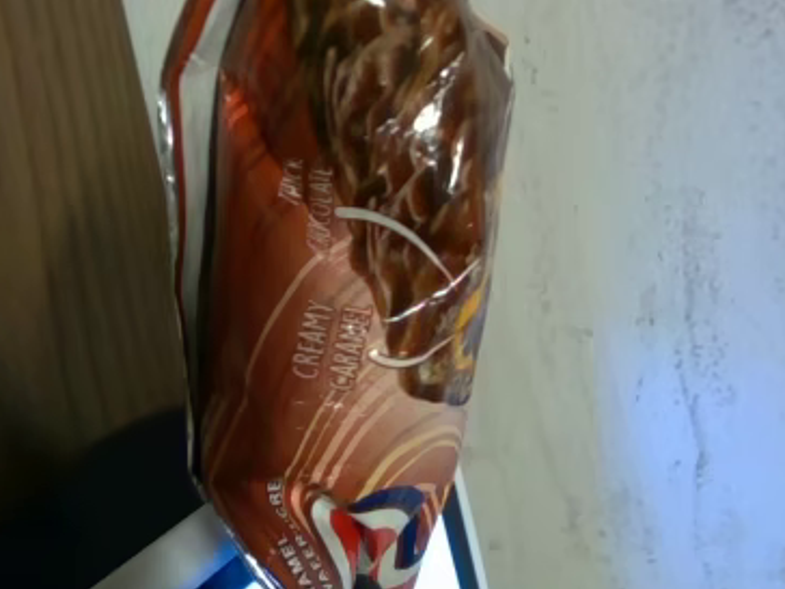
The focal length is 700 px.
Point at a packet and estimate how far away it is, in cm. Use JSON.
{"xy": [339, 96], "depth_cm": 7.1}
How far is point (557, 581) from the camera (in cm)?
18.7
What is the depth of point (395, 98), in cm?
7.1
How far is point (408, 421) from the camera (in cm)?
7.9
